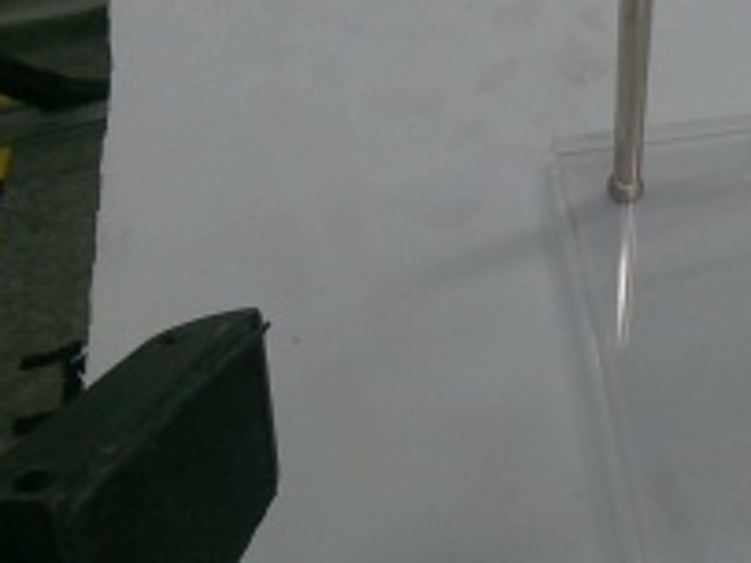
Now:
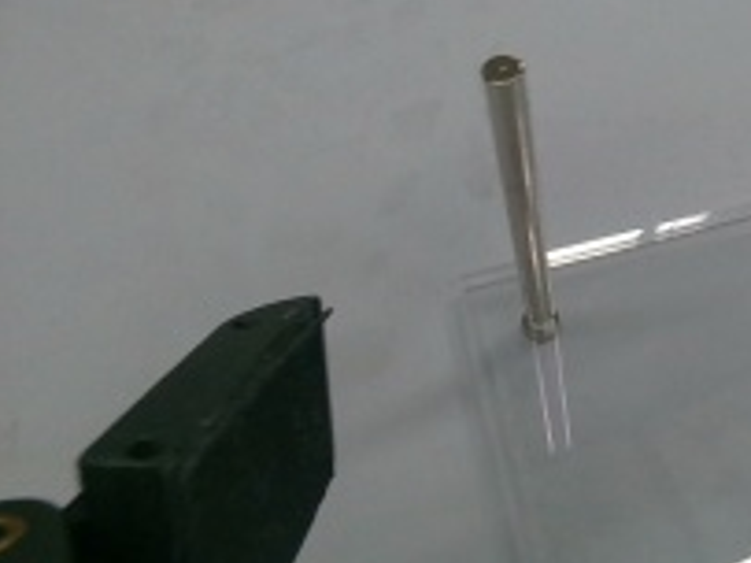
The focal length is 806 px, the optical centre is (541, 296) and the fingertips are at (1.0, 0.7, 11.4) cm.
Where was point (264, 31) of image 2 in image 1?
out of view
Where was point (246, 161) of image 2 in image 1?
[351, 37]
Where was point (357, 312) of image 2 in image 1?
[451, 168]
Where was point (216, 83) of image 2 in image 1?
out of view
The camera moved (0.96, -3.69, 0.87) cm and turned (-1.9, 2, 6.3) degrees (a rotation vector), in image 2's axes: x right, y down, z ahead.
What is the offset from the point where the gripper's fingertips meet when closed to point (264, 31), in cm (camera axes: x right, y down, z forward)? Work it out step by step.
In image 1: out of view, so can't triangulate
Depth ≈ 23.5 cm
Right of the camera = (x - centre x) · depth / focal length = (264 - 541) · 23.5 / 806 = -8.1 cm
Down from the camera = (y - centre y) · depth / focal length = (31 - 296) · 23.5 / 806 = -7.7 cm
From the fingertips = (right, down, depth) - fingertips = (-8.1, -7.7, 23.5) - (1.0, 0.7, 11.4) = (-9.1, -8.4, 12.1) cm
Between the fingers? no
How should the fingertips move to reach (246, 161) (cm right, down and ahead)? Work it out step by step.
In image 1: (351, 37)
Lens distortion: small
Without the rotation = (351, 37) rotated by (1.9, -2, -6.3) degrees = (289, 29)
Shift in y = 29 - 161 = -132 px
Pixels from centre = 29 - 296 = -267 px
Depth = (focal length · move down - pixels from centre · move ahead) / shift = (806 · (-3.69) - (-267) · 0.87) / (-132) = (-2974.14 - (-232.29)) / (-132) = -2741.85 / (-132) = 20.8 cm
Right of the camera = (x - centre x) · depth / focal length = (246 - 541) · 20.8 / 806 = -7.6 cm
Down from the camera = (y - centre y) · depth / focal length = (161 - 296) · 20.8 / 806 = -3.5 cm
From the fingertips = (right, down, depth) - fingertips = (-7.6, -3.5, 20.8) - (1.0, 0.7, 11.4) = (-8.6, -4.2, 9.4) cm
Between the fingers? no
